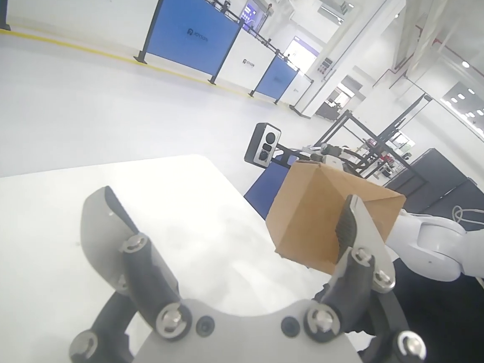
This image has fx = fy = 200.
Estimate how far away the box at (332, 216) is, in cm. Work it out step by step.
Real span ≈ 8.0 cm
Endpoints: (311, 267), (350, 174)
Span in the image = √((350 - 311)² + (267 - 174)²) = 101 px
Depth = focal length × real span / span in the image = 200 × 8.0 / 101 = 15.8 cm
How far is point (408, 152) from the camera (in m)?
5.518
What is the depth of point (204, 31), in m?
2.965
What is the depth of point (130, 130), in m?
1.712
